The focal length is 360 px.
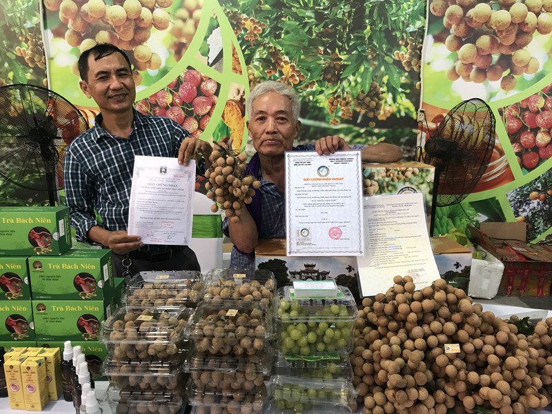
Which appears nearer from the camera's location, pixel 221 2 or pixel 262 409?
pixel 262 409

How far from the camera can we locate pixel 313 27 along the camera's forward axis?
361 centimetres

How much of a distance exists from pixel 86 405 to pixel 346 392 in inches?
28.4

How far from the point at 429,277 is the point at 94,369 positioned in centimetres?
123

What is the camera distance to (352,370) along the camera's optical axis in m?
1.09

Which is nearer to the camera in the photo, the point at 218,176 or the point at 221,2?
the point at 218,176

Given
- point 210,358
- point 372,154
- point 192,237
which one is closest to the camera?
point 210,358

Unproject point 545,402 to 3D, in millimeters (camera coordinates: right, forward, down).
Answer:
(730, 982, 530)

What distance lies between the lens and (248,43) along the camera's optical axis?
3.64 metres

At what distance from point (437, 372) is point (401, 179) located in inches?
29.3

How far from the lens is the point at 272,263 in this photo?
1421mm

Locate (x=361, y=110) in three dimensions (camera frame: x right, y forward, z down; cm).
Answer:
(89, 377, -100)

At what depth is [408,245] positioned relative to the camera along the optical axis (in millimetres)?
1418

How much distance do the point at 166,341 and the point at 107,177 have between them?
129cm

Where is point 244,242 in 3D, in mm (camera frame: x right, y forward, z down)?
(-134, 1552, 152)

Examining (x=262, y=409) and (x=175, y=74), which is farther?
(x=175, y=74)

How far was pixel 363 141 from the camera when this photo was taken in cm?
384

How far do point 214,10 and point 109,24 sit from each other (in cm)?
105

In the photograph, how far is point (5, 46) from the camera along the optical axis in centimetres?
357

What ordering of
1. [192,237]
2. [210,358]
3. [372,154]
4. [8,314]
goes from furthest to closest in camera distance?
[192,237]
[372,154]
[8,314]
[210,358]

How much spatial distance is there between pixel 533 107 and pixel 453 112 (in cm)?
141

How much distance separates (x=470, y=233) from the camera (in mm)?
3998

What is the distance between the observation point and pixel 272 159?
1.78 m
